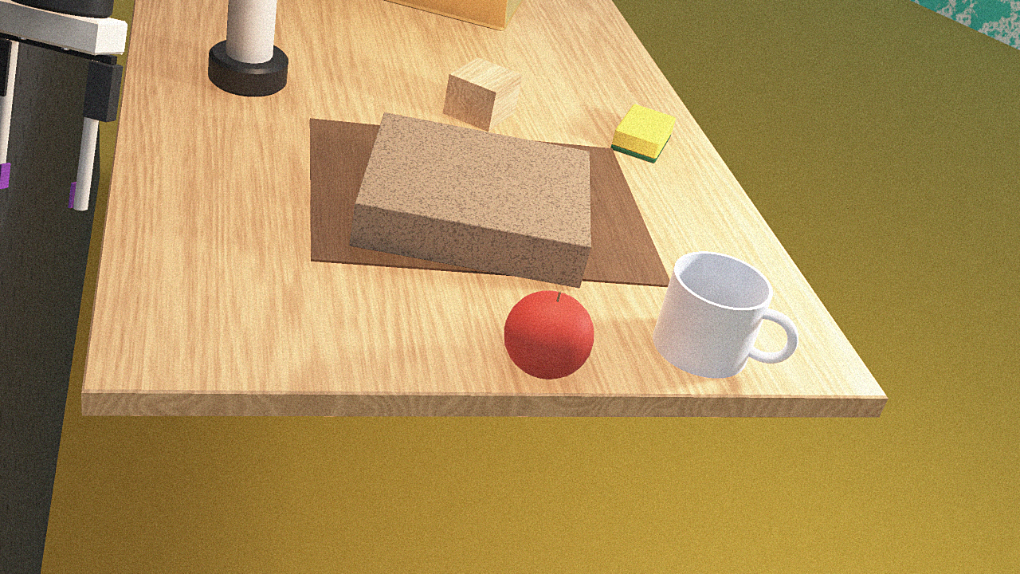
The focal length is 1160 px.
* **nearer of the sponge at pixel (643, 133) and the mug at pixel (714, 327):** the mug
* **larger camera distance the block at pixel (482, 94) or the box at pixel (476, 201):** the block
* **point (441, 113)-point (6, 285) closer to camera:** point (6, 285)
